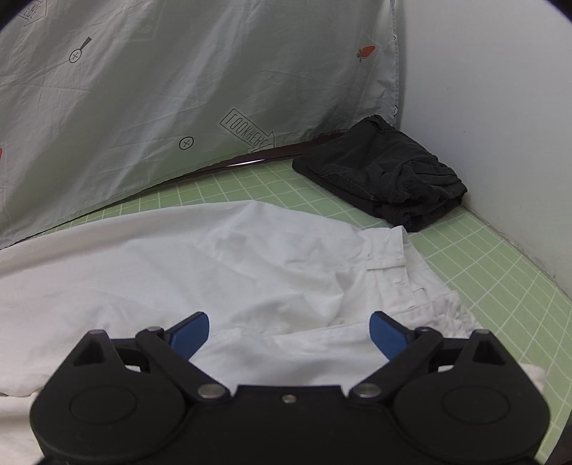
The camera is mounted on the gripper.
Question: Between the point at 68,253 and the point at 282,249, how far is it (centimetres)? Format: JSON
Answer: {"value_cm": 30.9}

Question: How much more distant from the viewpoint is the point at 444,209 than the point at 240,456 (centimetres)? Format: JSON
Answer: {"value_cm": 37.2}

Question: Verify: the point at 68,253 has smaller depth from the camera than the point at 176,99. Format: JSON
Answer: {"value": true}

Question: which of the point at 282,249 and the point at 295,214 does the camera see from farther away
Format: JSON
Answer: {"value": "point at 295,214"}

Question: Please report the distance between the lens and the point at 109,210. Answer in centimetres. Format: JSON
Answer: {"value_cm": 41.0}

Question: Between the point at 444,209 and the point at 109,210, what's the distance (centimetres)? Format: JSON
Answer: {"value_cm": 60.6}

